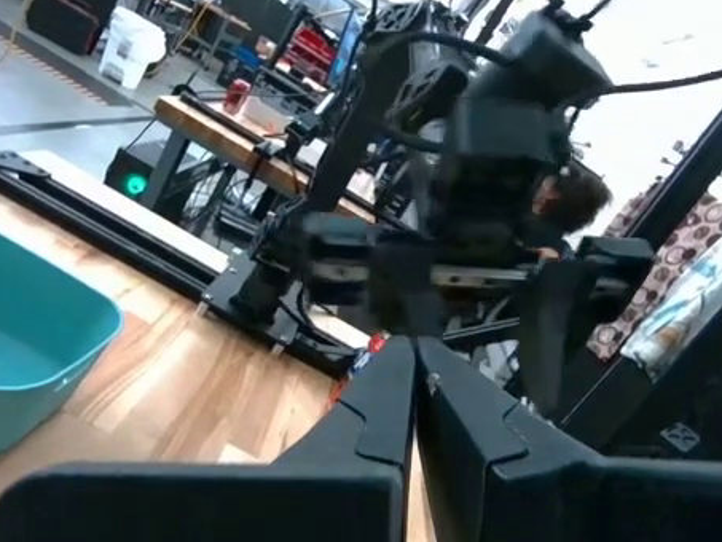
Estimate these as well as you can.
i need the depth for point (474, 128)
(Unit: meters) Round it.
0.24 m

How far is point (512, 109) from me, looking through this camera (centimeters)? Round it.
25 cm

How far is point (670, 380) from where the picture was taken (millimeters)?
2074 mm

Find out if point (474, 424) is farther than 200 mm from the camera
no

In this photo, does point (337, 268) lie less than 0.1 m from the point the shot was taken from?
no

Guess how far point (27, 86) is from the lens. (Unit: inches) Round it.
144 in

